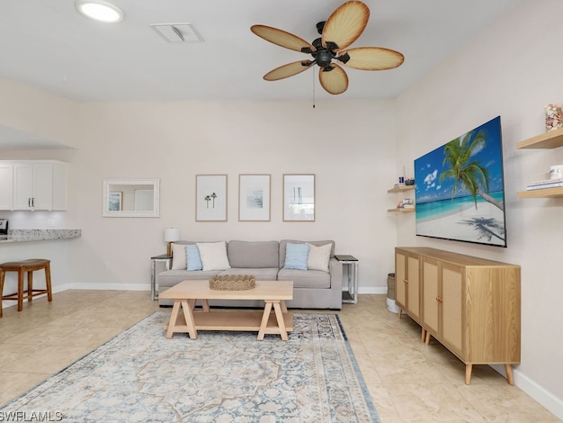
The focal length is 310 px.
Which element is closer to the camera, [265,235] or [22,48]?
[22,48]

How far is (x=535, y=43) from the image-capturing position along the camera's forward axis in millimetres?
2151

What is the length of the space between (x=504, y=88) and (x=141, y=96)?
15.5ft

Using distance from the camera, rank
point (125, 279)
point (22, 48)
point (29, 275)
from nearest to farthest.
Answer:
point (22, 48), point (29, 275), point (125, 279)

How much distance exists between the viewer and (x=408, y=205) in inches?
166

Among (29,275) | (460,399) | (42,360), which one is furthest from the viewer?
(29,275)

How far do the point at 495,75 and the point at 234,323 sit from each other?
330cm

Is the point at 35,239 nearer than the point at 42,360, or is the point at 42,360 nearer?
the point at 42,360

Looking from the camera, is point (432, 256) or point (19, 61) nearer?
point (432, 256)

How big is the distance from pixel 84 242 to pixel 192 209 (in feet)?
6.23

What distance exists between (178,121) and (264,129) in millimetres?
1440

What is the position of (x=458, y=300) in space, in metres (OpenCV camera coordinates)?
(1.34, 0.67, 2.33)

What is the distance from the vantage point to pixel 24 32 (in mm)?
3032

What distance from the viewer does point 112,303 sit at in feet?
14.0

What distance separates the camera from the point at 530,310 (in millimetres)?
2137

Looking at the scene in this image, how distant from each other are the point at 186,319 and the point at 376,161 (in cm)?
361

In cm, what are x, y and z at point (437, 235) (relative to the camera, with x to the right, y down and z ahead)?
(167, 26, 329)

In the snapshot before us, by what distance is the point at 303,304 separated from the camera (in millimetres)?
4005

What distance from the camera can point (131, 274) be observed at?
505 centimetres

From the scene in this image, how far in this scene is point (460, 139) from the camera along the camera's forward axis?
2.80 meters

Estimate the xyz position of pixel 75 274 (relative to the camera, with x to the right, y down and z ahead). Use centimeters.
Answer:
(-346, 105, 513)

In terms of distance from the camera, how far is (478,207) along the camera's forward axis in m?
2.58

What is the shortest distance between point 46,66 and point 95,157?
1662 mm
